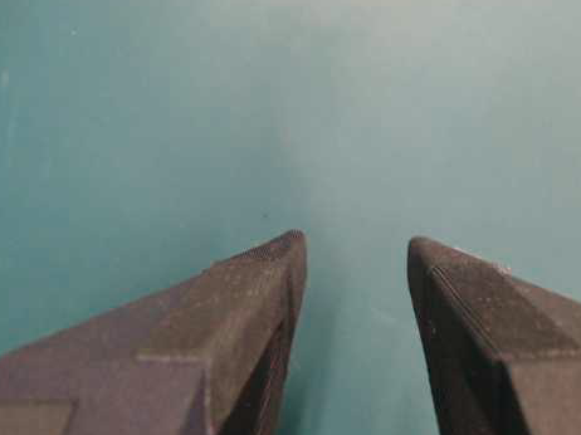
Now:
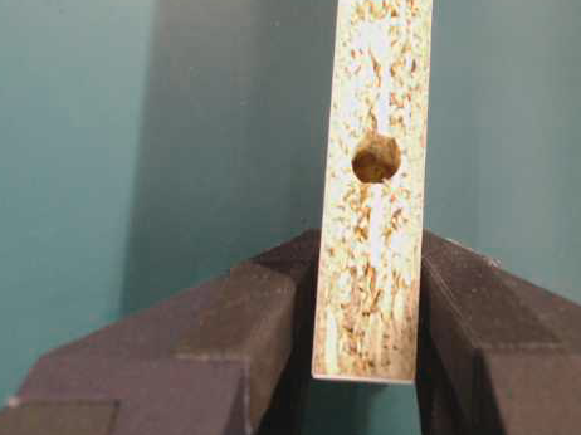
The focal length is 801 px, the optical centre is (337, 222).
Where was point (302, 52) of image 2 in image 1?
out of view
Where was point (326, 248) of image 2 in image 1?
moved
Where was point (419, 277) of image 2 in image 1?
moved
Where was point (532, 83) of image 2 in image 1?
out of view
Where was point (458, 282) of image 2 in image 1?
on the gripper
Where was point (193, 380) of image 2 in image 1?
on the gripper
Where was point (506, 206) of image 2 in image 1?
out of view
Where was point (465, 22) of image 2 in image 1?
out of view
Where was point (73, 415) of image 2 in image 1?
on the gripper
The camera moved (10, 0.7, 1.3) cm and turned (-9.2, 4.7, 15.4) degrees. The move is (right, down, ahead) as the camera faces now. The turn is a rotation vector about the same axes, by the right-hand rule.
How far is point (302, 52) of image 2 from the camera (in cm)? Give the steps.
Match in image 1: out of view, so can't triangulate
Depth by eye ≈ 17.5 cm
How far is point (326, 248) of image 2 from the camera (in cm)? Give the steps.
Match in image 1: it moved, so can't triangulate
Depth by eye ≈ 13.7 cm
